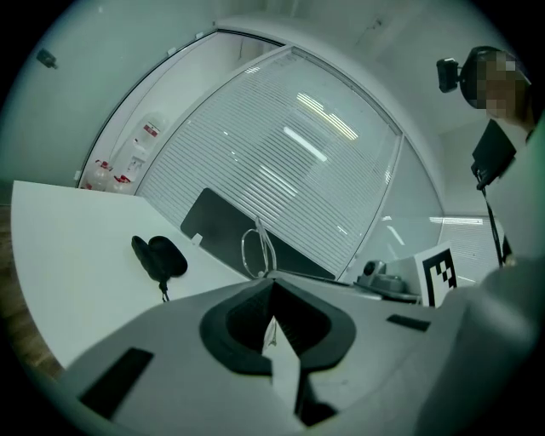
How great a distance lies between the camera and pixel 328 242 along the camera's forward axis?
0.62m

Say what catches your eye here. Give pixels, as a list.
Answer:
- glasses [255,249]

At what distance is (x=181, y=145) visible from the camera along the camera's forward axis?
0.52 m

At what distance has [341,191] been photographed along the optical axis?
2.063 feet

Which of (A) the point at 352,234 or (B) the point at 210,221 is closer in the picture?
(B) the point at 210,221

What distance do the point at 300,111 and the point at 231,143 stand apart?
431 millimetres

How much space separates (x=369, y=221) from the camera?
0.65m

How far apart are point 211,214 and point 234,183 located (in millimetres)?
169

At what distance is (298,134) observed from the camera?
599 millimetres

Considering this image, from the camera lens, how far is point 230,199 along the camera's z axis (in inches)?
21.82

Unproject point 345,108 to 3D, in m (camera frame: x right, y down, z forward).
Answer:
(0.489, -0.735, 0.648)

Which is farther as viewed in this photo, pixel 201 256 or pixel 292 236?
pixel 292 236

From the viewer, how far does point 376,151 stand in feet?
2.21

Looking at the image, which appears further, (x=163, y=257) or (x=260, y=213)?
(x=260, y=213)

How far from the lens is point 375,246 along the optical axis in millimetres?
652

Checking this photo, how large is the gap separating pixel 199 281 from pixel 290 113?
87.2 cm

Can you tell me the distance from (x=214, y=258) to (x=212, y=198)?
0.26m

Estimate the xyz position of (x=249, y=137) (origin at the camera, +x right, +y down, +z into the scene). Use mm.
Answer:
(-111, -389, 564)
